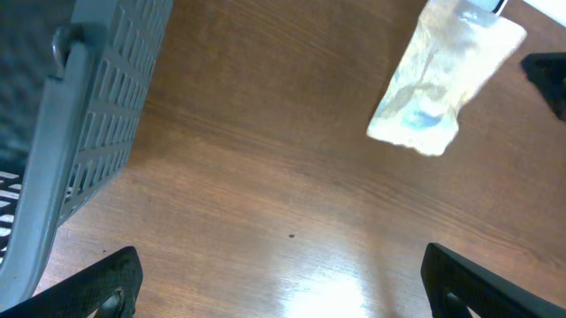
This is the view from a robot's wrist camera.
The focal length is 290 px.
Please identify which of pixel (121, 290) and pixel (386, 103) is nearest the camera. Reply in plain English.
Should be pixel (121, 290).
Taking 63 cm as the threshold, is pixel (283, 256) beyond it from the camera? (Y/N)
N
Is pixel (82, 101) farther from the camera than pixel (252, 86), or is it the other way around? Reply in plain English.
It would be pixel (252, 86).
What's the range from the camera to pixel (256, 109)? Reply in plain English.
About 42.5 cm from the camera.
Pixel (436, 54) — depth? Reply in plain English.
It's 47.4 cm away.
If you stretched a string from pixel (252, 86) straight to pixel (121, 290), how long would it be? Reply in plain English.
Roughly 36.7 cm in a straight line.
